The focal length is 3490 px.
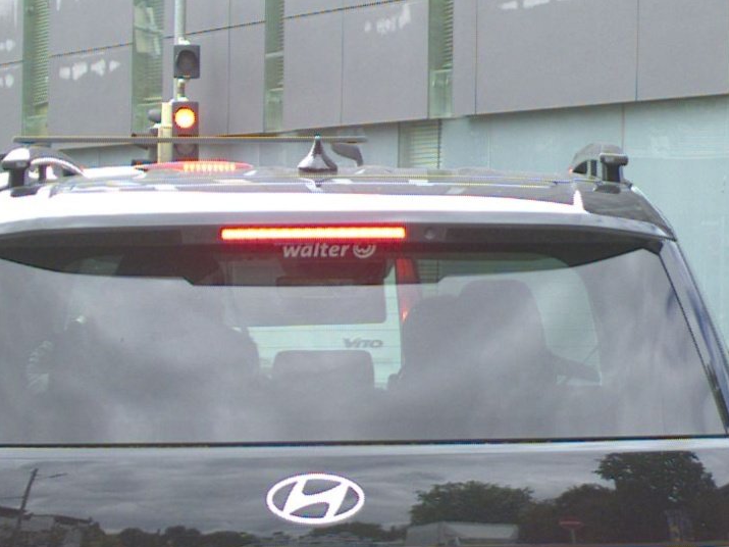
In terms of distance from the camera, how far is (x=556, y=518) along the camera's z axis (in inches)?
234

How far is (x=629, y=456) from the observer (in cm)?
606

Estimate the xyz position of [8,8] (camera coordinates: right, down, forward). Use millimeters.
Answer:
(-4410, -3259, 43741)

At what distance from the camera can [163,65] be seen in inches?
1485

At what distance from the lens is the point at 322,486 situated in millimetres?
6009

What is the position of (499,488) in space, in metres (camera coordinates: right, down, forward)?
(0.23, 0.36, 5.97)

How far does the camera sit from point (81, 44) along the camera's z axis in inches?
1583

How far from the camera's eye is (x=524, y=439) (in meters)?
5.99

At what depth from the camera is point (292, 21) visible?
1341 inches

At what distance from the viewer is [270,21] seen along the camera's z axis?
1369 inches

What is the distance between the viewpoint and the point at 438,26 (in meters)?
30.7
